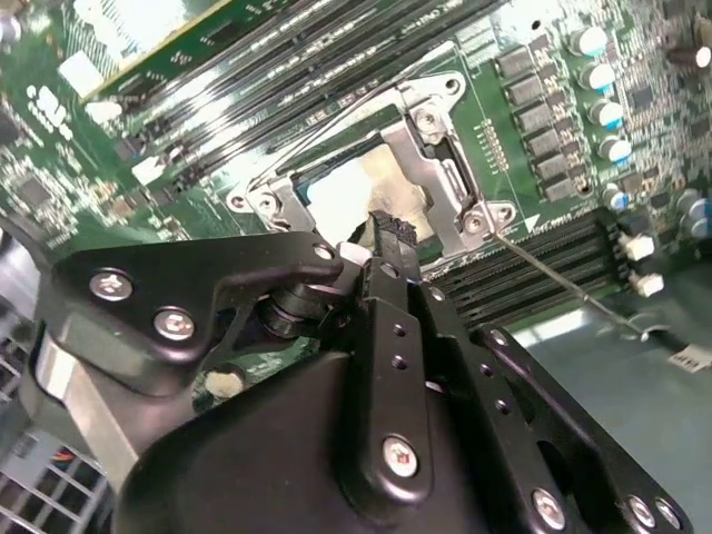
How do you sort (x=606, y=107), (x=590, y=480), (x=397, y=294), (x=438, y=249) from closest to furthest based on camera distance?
(x=590, y=480) < (x=397, y=294) < (x=606, y=107) < (x=438, y=249)

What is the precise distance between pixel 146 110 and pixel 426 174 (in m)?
0.104

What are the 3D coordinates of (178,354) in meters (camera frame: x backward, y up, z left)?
(-0.065, -0.013, 0.026)

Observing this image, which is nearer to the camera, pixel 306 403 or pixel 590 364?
pixel 306 403

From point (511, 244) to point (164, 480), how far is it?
6.11 inches

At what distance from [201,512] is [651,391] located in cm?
17.4

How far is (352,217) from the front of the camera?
0.175 meters

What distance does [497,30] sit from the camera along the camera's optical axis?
0.481 feet

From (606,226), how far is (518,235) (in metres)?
0.033

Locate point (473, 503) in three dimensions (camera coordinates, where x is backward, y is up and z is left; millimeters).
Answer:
(-69, -38, -19)

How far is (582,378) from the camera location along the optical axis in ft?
0.602

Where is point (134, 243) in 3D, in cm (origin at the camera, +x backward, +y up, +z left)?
(-19.4, 1.0, 9.7)

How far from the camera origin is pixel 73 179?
0.587ft

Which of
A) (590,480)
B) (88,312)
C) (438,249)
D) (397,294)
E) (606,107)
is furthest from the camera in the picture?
(438,249)

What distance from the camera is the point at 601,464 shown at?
87mm

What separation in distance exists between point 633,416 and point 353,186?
0.441 feet

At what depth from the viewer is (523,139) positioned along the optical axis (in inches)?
6.51

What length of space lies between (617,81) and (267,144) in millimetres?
128

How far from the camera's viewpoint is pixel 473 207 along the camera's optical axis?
0.575 feet

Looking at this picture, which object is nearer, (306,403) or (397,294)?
(306,403)

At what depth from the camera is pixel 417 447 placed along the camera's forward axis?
0.065 meters

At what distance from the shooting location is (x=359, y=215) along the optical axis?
174mm

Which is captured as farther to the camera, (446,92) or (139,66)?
(446,92)
